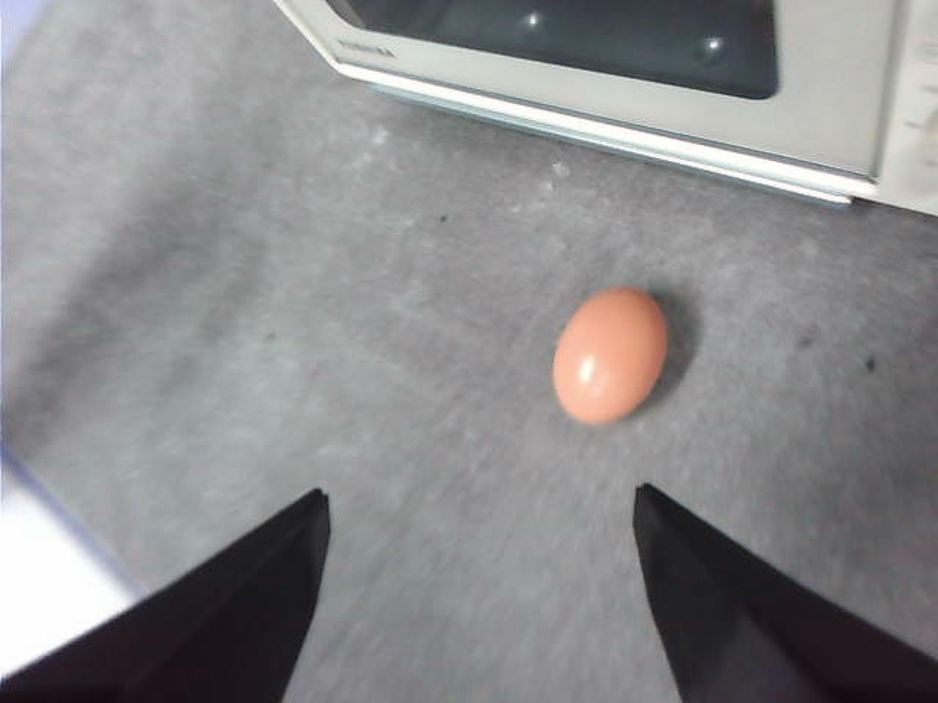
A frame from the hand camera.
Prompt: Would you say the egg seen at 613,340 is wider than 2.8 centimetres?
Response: yes

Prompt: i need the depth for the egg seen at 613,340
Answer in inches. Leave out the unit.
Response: 10.4

